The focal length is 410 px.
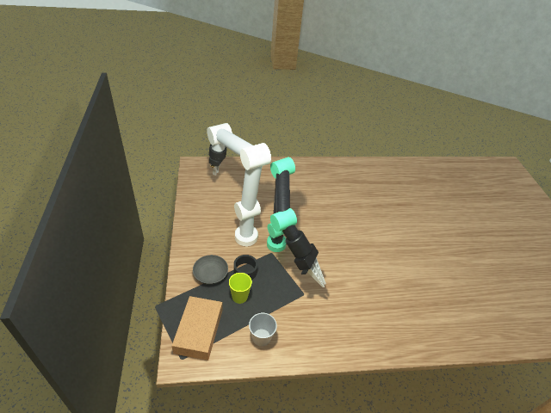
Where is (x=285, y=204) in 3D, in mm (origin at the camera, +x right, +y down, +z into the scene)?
(32, -7, 1348)

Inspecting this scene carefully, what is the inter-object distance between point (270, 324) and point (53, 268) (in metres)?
0.694

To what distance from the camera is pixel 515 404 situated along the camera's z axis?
6.417ft

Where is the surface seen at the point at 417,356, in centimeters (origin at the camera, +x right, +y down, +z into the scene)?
(48.4, 51.3, 140.9)

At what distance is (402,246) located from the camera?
1760mm

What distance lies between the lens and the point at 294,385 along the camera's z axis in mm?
1939

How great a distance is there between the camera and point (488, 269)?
67.14 inches

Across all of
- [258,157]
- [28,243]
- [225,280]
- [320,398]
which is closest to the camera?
[258,157]

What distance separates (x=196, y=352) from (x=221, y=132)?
80.2 cm

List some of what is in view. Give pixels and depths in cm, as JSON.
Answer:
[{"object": "cup", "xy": [262, 329], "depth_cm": 143.2}, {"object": "box", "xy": [197, 328], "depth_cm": 135.9}]

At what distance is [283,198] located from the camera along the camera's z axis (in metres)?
1.358

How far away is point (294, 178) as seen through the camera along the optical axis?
2.020 metres

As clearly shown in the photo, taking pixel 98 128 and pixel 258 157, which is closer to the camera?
pixel 258 157

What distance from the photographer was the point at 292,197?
192.3 cm

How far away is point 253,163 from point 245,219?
0.328 m

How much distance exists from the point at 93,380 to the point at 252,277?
0.690 metres

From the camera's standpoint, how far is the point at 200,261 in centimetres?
159.2
